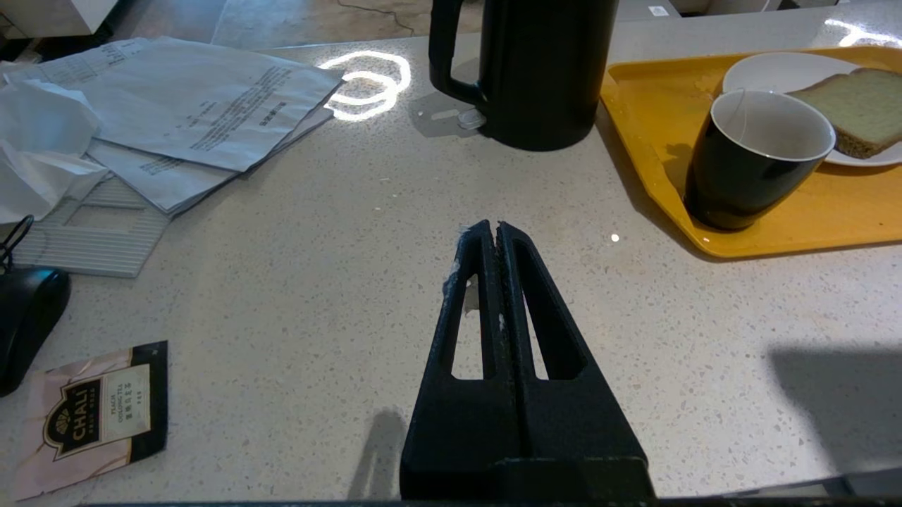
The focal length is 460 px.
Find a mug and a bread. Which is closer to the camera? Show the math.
Mug: pixel (778, 122), depth ≈ 39.2 cm
Bread: pixel (856, 97), depth ≈ 49.9 cm
Compare the depths: 39.2 < 49.9
Answer: mug
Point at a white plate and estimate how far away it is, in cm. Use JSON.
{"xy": [781, 72], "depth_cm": 54.7}
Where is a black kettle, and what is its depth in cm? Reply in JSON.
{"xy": [533, 92], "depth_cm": 44.5}
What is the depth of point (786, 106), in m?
0.38
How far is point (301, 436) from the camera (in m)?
0.32
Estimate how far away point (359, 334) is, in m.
0.36
